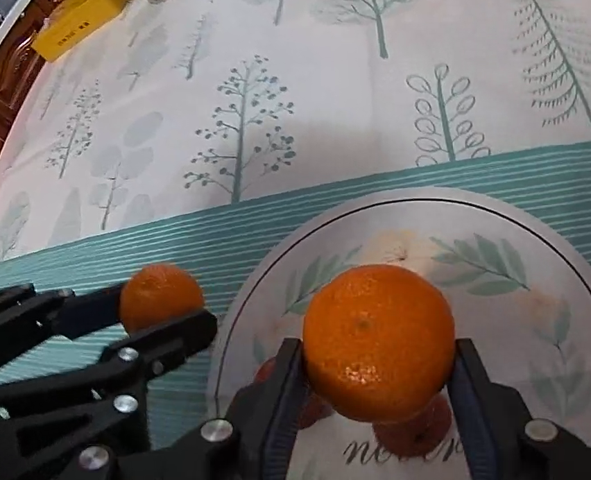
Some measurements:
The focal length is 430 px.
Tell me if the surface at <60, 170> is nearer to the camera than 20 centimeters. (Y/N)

N

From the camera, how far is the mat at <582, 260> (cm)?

15.3

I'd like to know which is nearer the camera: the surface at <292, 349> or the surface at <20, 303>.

surface at <292, 349>

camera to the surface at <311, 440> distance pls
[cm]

17.9

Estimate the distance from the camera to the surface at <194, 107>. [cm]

30.8

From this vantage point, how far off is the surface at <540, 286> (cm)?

15.9

